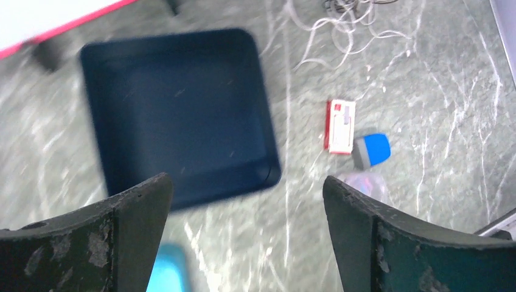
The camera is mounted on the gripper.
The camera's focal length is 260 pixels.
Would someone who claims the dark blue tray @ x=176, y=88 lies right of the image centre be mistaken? yes
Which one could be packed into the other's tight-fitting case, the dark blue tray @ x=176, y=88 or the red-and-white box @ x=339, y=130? the red-and-white box
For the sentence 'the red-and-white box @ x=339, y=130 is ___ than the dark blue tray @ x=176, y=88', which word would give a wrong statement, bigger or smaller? bigger
